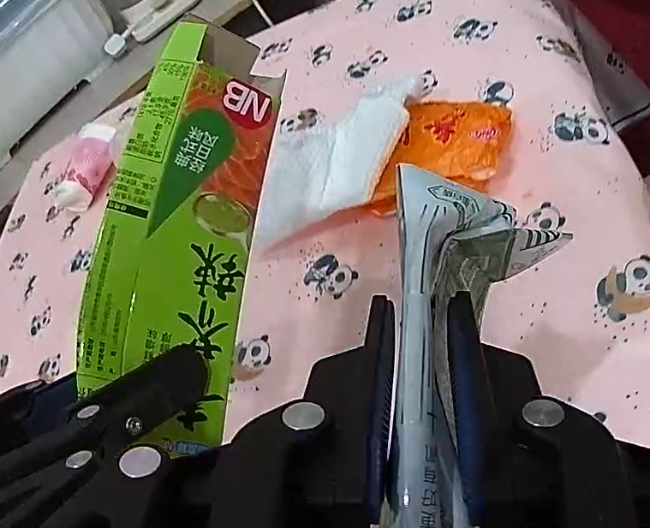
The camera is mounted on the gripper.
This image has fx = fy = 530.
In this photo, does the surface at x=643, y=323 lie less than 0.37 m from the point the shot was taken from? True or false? true
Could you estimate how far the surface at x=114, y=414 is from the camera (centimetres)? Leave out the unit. 13.4
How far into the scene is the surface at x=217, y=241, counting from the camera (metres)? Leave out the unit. 0.185
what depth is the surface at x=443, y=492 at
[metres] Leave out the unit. 0.087
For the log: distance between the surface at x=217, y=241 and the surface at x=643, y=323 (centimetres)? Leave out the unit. 18.5
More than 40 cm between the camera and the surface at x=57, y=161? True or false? true
